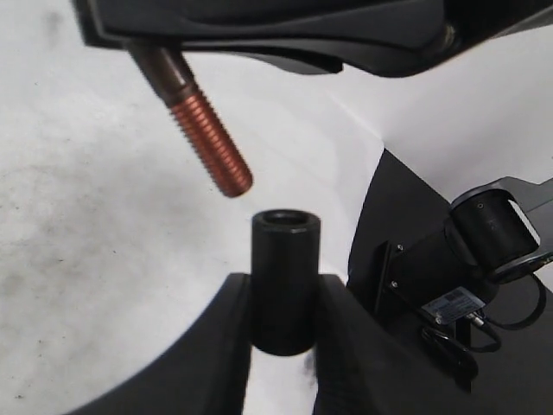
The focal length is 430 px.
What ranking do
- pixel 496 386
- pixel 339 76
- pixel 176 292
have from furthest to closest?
pixel 339 76 > pixel 496 386 > pixel 176 292

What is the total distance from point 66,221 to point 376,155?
20.13 inches

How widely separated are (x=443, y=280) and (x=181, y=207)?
0.992 feet

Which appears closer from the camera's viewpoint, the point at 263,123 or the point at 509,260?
the point at 509,260

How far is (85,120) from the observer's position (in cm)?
40.8

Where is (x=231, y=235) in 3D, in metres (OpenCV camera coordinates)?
(-0.046, 0.047, 0.427)

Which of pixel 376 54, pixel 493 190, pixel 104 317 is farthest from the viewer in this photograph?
pixel 493 190

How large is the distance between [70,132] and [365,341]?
0.38 meters

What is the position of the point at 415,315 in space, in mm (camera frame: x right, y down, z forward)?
(167, 152, 518)

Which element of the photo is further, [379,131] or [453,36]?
[379,131]

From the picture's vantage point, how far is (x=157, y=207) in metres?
0.40

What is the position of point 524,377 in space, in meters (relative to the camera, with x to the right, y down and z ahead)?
(0.332, 0.252, 0.576)

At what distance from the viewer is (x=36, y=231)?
1.054 feet

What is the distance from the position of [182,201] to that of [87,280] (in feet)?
0.40

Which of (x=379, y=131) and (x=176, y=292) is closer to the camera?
(x=176, y=292)

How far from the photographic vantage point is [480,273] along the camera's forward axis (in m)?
0.45

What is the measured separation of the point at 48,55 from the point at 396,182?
1.706 feet

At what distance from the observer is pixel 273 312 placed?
0.344ft

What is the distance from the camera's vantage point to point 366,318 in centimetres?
9.2

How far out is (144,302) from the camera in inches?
13.26

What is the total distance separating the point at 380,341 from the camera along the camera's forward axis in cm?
8.2

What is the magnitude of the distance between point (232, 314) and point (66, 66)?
1.399ft

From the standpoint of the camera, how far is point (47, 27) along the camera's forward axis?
1.478ft
